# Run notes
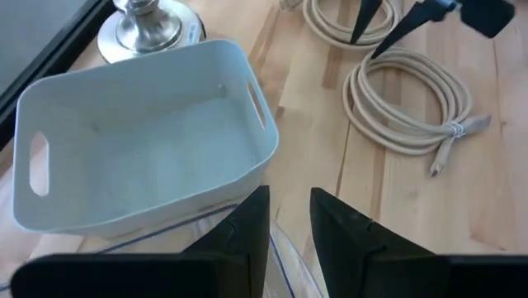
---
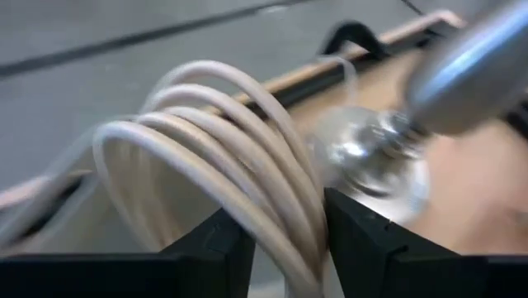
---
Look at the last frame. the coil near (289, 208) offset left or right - left by 3 millimetres
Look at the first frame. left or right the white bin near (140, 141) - left
